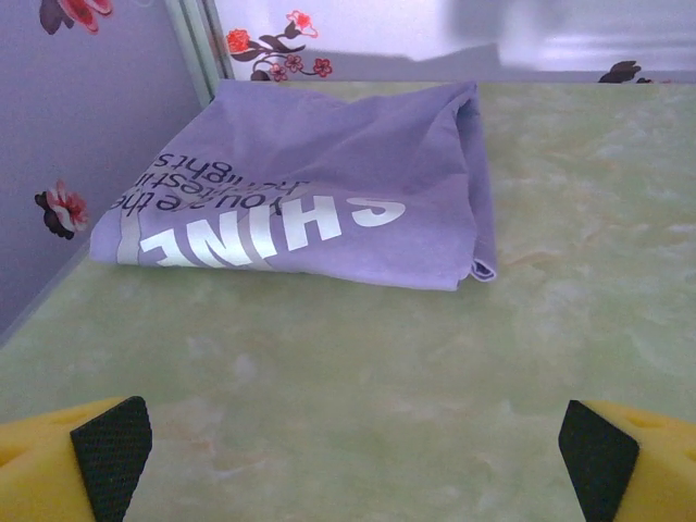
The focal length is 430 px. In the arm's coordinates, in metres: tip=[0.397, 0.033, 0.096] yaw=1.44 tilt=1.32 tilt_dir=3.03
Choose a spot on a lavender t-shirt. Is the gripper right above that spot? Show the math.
Lavender t-shirt: at (326, 174)
Spot straight below the gripper: (371, 510)
Error right in the picture ≈ -0.023 m
Error up in the picture ≈ 0.183 m
Picture right, in the arm's axes = (cos(yaw), sin(yaw)) = (cos(1.44), sin(1.44)) = (0.130, 0.991)
Picture up, in the arm's axes = (-sin(yaw), cos(yaw)) = (-0.991, 0.130)
Move = error right × picture right + error up × picture up = -0.023 × (0.130, 0.991) + 0.183 × (-0.991, 0.130) = (-0.184, 0.001) m
Goal = tip + move = (0.397, 0.033) + (-0.184, 0.001) = (0.213, 0.034) m
Length of the move = √((-0.184)² + 0.001²) = 0.184 m
Lined up (within 0.02 m)? 0.184 ≥ 0.02, so no
